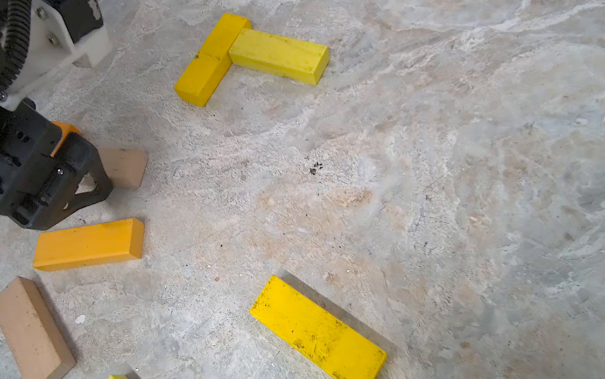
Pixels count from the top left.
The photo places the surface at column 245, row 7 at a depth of 402 mm.
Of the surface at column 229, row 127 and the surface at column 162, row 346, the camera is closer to the surface at column 162, row 346.
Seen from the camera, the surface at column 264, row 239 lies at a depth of 280 mm.
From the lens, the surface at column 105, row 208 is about 331 mm away.
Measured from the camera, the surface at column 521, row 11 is 316 mm away.
